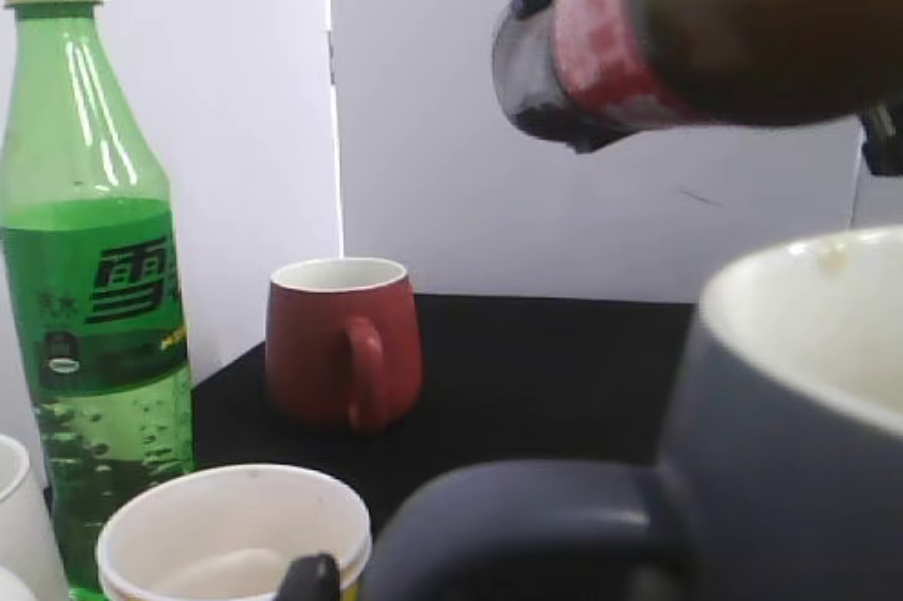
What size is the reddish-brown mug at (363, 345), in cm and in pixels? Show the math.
Actual size: about 8.6 cm
Edge pixels: (266, 345), (418, 345)
Size in pixels = 418 - 266 = 152 px
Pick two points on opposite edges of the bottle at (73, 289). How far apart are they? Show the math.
Actual size: about 5.7 cm
Edge pixels: (13, 301), (175, 270)
Size in pixels = sqrt((175 - 13)^2 + (301 - 270)^2) = 165 px
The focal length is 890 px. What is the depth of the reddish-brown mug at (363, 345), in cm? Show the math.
Depth = focal length * actual size / size in pixels = 890 * 8.6 / 152 = 50.4 cm
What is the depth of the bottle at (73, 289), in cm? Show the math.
Depth = focal length * actual size / size in pixels = 890 * 5.7 / 165 = 30.7 cm
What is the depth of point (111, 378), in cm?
32.1
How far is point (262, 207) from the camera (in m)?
0.648
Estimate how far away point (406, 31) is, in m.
0.703
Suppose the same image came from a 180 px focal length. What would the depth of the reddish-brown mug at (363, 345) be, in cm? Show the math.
Depth = focal length * actual size / size in pixels = 180 * 8.6 / 152 = 10.2 cm
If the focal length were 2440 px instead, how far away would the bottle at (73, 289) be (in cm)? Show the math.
Depth = focal length * actual size / size in pixels = 2440 * 5.7 / 165 = 84.3 cm
